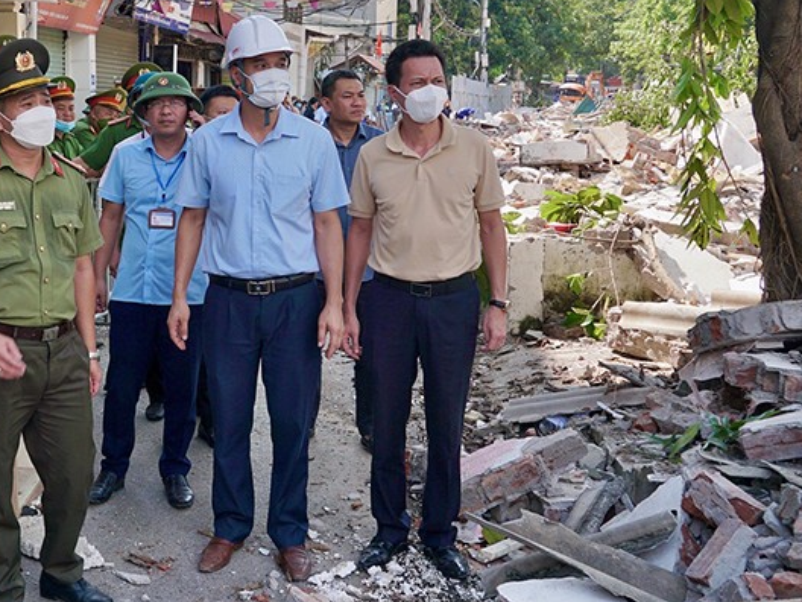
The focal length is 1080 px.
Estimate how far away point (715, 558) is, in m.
3.607
